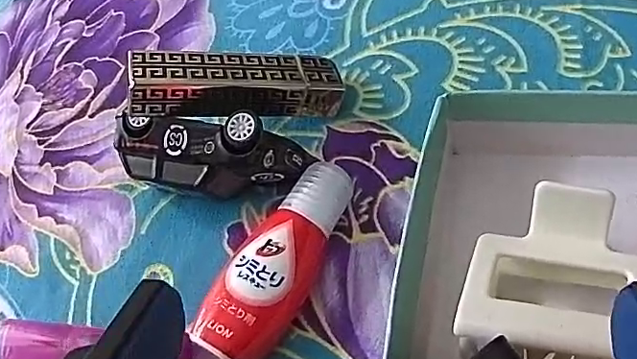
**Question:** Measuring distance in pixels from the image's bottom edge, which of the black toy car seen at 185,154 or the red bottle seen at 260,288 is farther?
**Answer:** the black toy car

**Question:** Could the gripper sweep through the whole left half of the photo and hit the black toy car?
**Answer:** yes

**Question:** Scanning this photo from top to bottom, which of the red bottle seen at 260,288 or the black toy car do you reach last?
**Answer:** the red bottle

